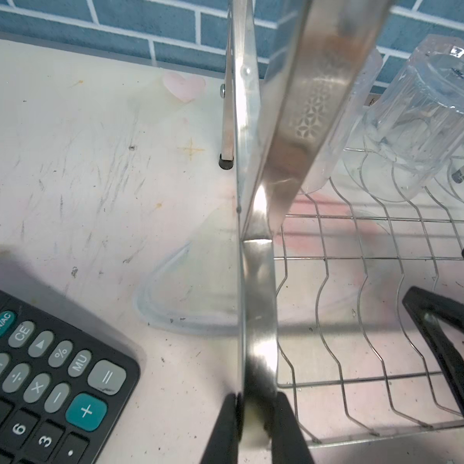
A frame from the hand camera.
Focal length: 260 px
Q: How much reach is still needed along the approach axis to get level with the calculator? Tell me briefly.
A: Around 0.054 m forward.
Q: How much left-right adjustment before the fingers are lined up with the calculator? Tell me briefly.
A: Should be 0.156 m to the left.
